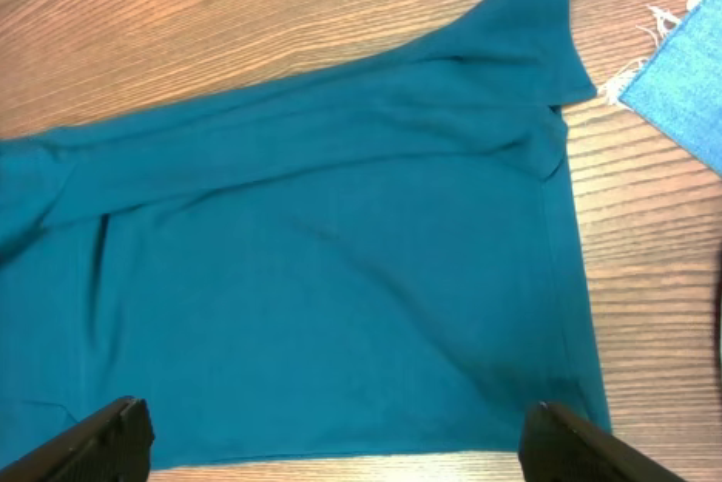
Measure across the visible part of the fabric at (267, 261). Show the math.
Actual span ≈ 33.8 cm
Edge pixels: (222, 93), (319, 456)
Apparent span = √((319 − 222)² + (456 − 93)²) = 376 px
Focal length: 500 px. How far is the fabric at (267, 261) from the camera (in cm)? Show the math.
Depth = focal length × actual span ÷ apparent span = 500 × 33.8 ÷ 376 = 44.9 cm
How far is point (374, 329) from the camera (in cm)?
41.9
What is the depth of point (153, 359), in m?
0.492
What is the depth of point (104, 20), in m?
0.522
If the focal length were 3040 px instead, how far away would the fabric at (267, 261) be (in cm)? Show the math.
Depth = focal length × actual span ÷ apparent span = 3040 × 33.8 ÷ 376 = 273.3 cm
